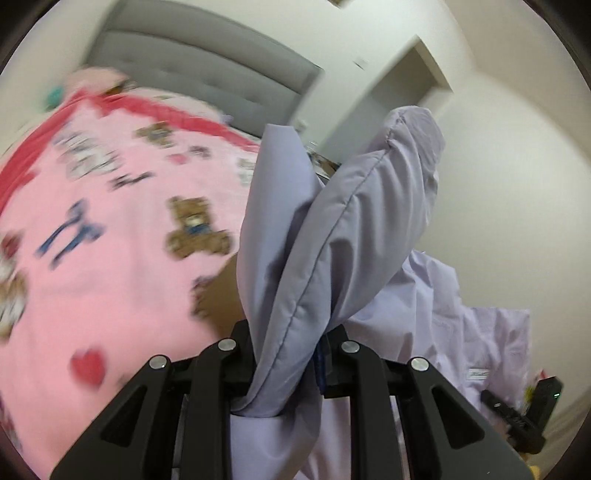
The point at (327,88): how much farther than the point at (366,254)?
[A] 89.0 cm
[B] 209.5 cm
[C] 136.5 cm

C

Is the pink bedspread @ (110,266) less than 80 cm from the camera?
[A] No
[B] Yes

B

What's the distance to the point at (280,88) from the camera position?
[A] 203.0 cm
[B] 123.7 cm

B

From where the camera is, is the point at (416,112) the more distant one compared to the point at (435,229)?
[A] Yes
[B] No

B

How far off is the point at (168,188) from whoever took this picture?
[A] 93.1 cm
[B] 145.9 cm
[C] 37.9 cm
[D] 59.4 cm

D

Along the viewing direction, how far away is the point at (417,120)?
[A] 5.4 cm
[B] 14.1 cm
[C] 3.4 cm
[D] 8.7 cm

D

